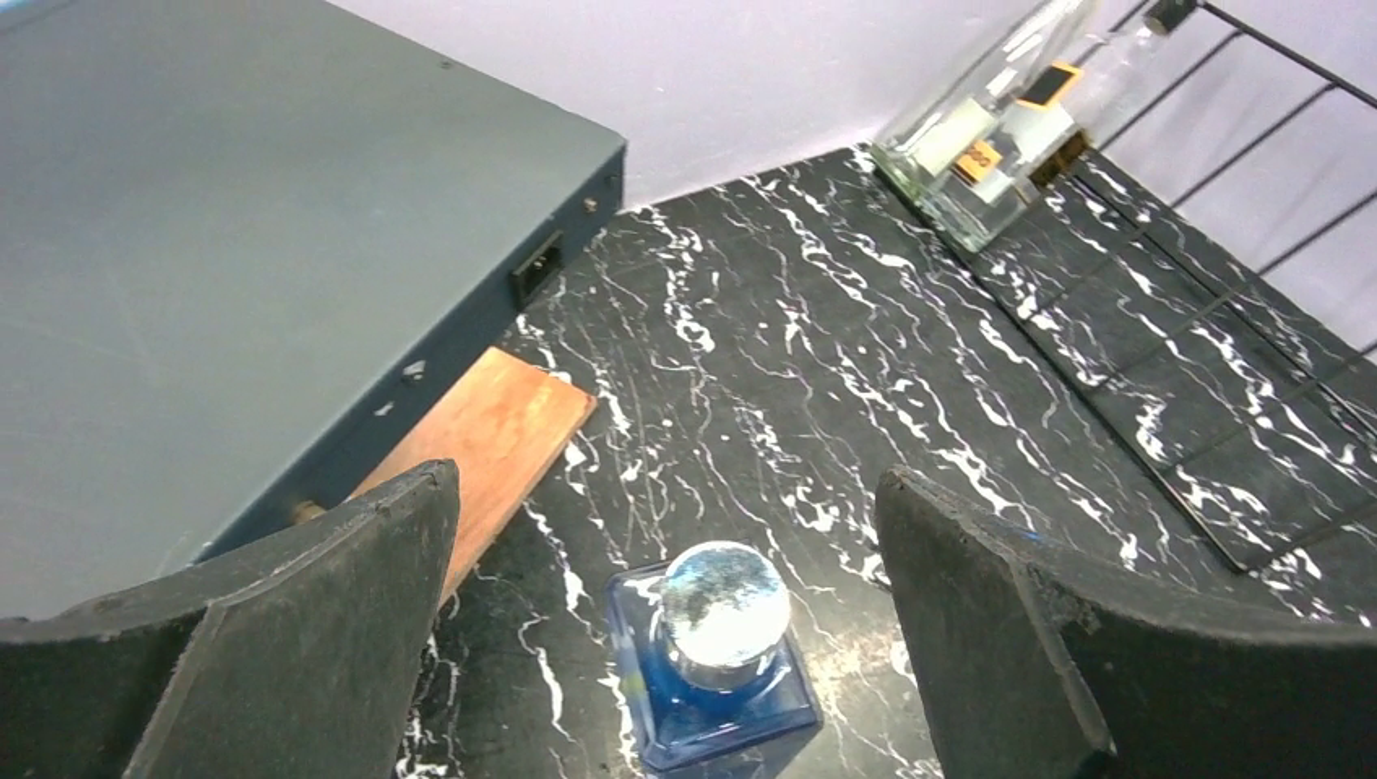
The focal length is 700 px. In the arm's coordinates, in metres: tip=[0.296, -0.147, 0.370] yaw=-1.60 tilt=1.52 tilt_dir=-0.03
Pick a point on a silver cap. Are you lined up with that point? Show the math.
Silver cap: at (725, 596)
Spot straight below the gripper: (664, 567)
Gap right in the picture ≈ 0.016 m
Gap up in the picture ≈ -0.008 m
Picture right, in the arm's axes = (cos(yaw), sin(yaw)) = (cos(-1.60), sin(-1.60)) = (-0.029, -1.000)
Picture up, in the arm's axes = (-sin(yaw), cos(yaw)) = (1.000, -0.029)
Move = gap right × picture right + gap up × picture up = 0.016 × (-0.029, -1.000) + (-0.008) × (1.000, -0.029) = (-0.008, -0.016) m
Goal = tip + move = (0.296, -0.147) + (-0.008, -0.016) = (0.288, -0.163) m
Distance to move = √((-0.008)² + (-0.016)²) = 0.018 m
Lined up (within 0.02 m)? 0.018 < 0.02, so yes
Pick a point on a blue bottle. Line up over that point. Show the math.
Blue bottle: at (710, 664)
Spot straight below the gripper: (664, 567)
Gap right in the picture ≈ 0.012 m
Gap up in the picture ≈ -0.025 m
Picture right, in the arm's axes = (cos(yaw), sin(yaw)) = (cos(-1.60), sin(-1.60)) = (-0.029, -1.000)
Picture up, in the arm's axes = (-sin(yaw), cos(yaw)) = (1.000, -0.029)
Move = gap right × picture right + gap up × picture up = 0.012 × (-0.029, -1.000) + (-0.025) × (1.000, -0.029) = (-0.025, -0.011) m
Goal = tip + move = (0.296, -0.147) + (-0.025, -0.011) = (0.271, -0.158) m
Distance to move = √((-0.025)² + (-0.011)²) = 0.027 m
Already lined up (within 0.02 m)? 0.027 ≥ 0.02, so no
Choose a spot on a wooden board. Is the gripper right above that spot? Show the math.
Wooden board: at (509, 414)
Spot straight below the gripper: (664, 567)
Gap right in the picture ≈ -0.127 m
Gap up in the picture ≈ 0.255 m
Picture right, in the arm's axes = (cos(yaw), sin(yaw)) = (cos(-1.60), sin(-1.60)) = (-0.029, -1.000)
Picture up, in the arm's axes = (-sin(yaw), cos(yaw)) = (1.000, -0.029)
Move = gap right × picture right + gap up × picture up = -0.127 × (-0.029, -1.000) + 0.255 × (1.000, -0.029) = (0.259, 0.120) m
Goal = tip + move = (0.296, -0.147) + (0.259, 0.120) = (0.555, -0.027) m
Distance to move = √(0.259² + 0.120²) = 0.285 m
Lined up (within 0.02 m)? 0.285 ≥ 0.02, so no
